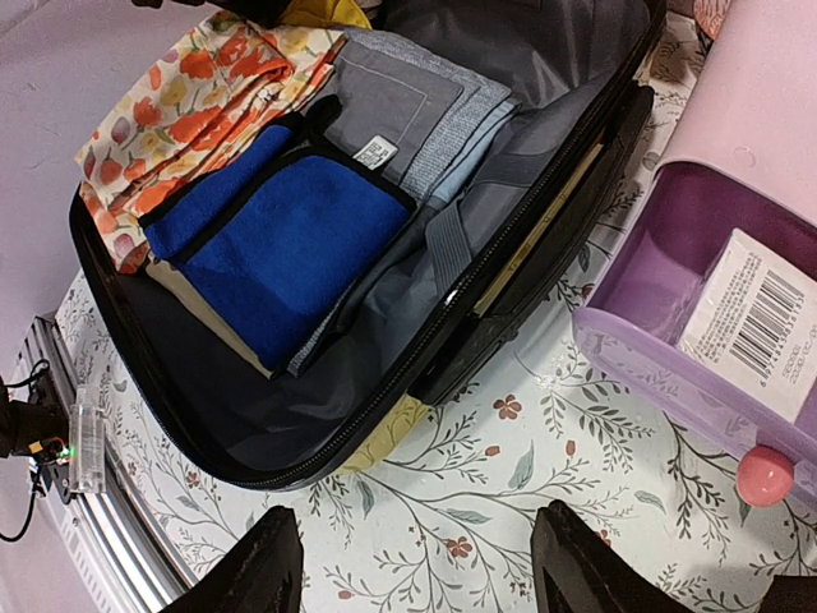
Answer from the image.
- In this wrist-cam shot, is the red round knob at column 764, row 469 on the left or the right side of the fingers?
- Right.
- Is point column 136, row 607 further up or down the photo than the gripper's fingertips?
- Down.
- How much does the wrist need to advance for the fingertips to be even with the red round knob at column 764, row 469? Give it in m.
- 0.013 meters.
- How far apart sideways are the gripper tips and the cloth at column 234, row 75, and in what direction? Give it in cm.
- Left by 15.1 centimeters.
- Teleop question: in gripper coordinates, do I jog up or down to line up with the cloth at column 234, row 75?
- Up.
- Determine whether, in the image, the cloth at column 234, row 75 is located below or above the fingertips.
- Above.
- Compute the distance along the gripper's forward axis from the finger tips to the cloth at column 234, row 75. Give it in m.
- 0.307 meters.
